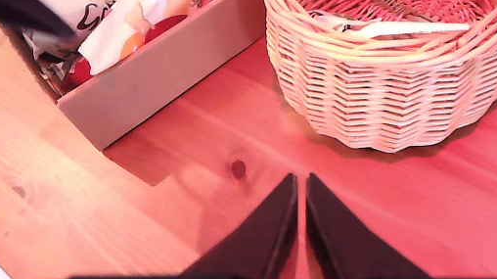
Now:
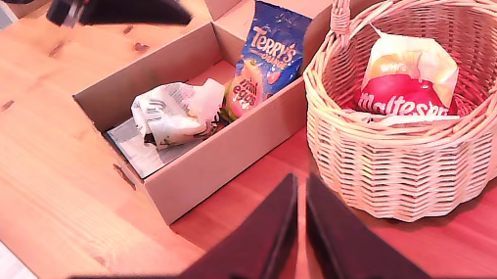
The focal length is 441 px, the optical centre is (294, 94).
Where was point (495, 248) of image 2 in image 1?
[490, 182]
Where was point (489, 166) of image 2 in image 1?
[496, 87]
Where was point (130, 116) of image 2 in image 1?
hidden
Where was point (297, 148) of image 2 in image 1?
[259, 59]
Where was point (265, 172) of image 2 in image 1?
[220, 89]
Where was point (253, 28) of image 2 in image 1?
out of view
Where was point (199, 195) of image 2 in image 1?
[137, 116]
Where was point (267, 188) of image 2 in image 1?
[222, 108]
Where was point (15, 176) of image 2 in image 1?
out of view
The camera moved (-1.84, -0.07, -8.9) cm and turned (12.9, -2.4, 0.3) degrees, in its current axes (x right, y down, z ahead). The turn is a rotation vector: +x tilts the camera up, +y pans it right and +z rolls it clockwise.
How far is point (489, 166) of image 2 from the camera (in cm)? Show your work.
Match in image 1: (496, 87)
Lens distortion: small
Corrected for the turn = (496, 87) rotated by (-12.9, 2.4, -0.3) degrees = (524, 187)
Parallax in x = 524 − 489 = 35 px
Pixels from centre = 524 − 294 = 230 px
Depth = (focal length × move right − pixels from centre × move ahead) ÷ parallax = (441 × (-1.84) − 230 × (-8.9)) ÷ 35 = (-811.44 − (-2047)) ÷ 35 = 1235.56 ÷ 35 = 35.3 cm
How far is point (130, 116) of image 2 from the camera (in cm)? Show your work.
Match in image 1: hidden, so can't triangulate
Depth by eye ≈ 58.8 cm
